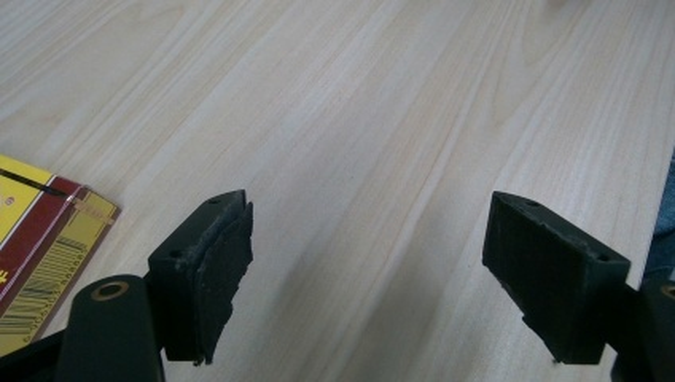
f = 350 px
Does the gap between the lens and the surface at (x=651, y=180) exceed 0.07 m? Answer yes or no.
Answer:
yes
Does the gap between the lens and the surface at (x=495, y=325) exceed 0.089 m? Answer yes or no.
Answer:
yes
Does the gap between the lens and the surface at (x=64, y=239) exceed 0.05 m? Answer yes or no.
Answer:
yes
